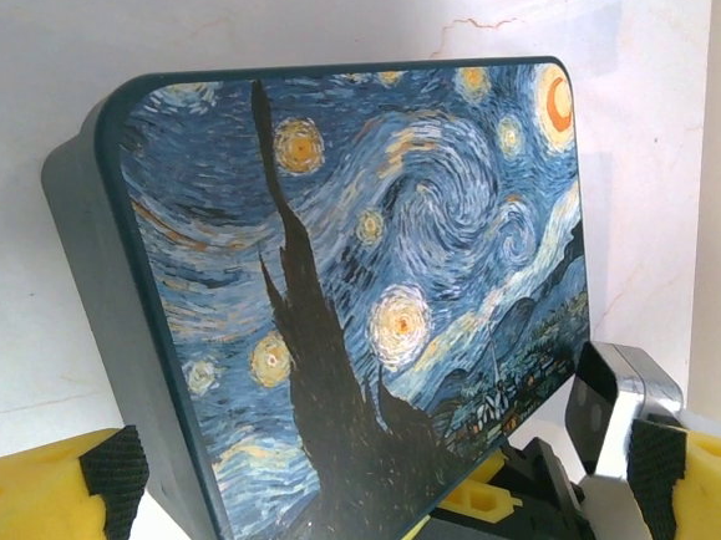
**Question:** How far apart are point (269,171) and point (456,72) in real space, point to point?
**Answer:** I'd say 69 mm.

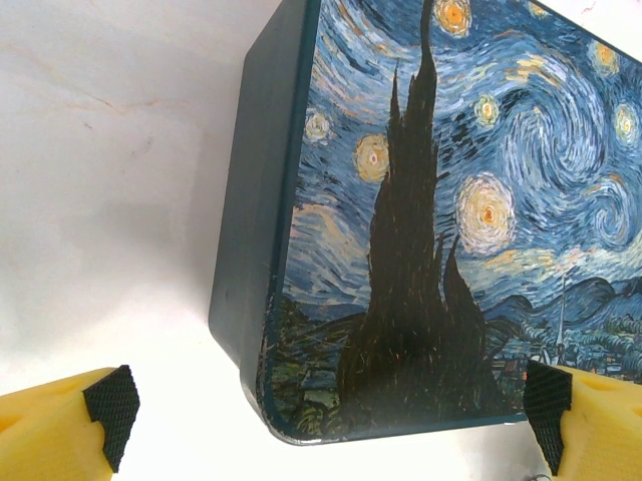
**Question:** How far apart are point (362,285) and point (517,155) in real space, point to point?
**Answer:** I'd say 63 mm.

